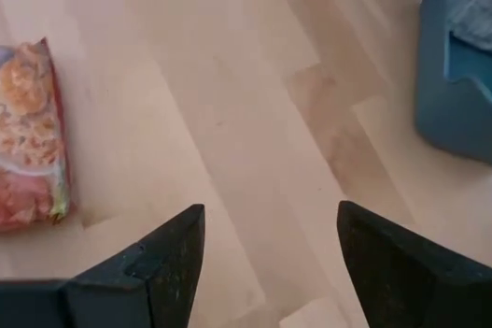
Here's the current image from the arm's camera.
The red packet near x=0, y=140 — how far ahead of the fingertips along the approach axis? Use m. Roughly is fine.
0.08

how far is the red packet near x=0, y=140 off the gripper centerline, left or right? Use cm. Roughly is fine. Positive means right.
-15

